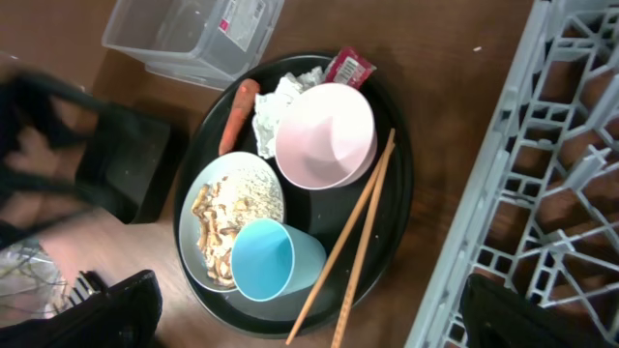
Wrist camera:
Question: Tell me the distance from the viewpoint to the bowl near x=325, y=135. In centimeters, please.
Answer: ~38.8 cm

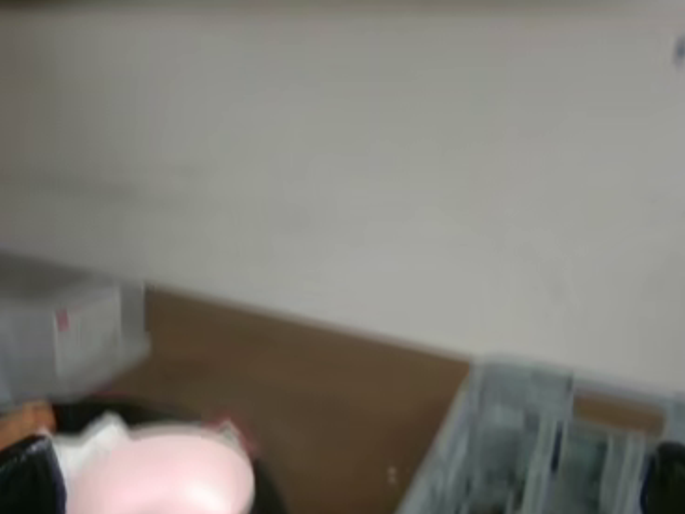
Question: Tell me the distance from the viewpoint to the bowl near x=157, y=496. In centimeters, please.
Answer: ~42.6 cm

